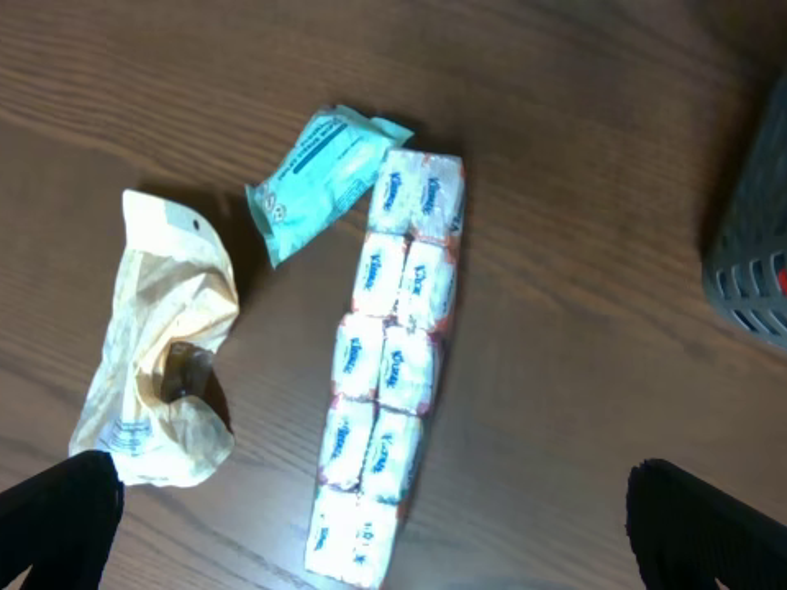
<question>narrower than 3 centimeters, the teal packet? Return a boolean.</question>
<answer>false</answer>
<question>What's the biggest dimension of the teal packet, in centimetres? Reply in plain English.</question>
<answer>11.3 centimeters or so.</answer>
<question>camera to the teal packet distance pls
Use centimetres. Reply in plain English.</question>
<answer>Approximately 36.8 centimeters.</answer>
